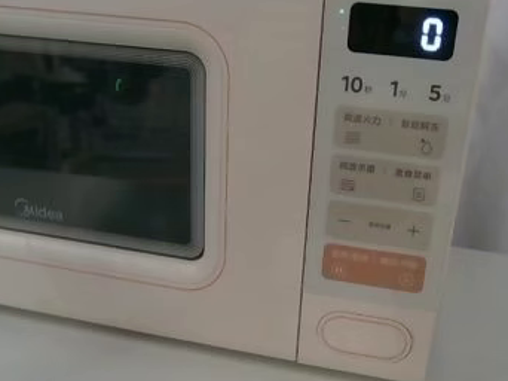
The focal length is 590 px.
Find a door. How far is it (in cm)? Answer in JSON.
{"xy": [263, 133], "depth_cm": 32.3}
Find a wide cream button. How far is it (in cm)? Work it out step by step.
Location: (366, 335)
Edges: (317, 328), (412, 344)
Span in the image = sqrt((412 - 317)^2 + (344 - 328)^2) = 96 px
Actual span ≈ 5.8 cm
Distance = focal length * actual span / span in the image = 590 * 5.8 / 96 = 35.6 cm
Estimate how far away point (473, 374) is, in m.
0.40
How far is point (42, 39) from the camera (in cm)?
33.0
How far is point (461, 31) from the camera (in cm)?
28.3
